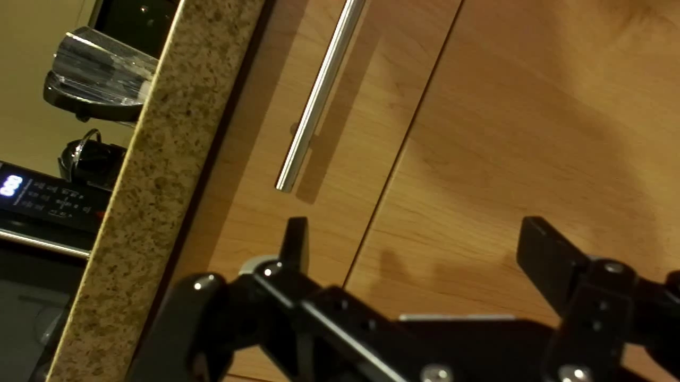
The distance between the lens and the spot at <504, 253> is 33.8cm.
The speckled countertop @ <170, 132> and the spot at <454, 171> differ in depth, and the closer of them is the speckled countertop @ <170, 132>.
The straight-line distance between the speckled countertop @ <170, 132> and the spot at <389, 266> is 18.6cm.
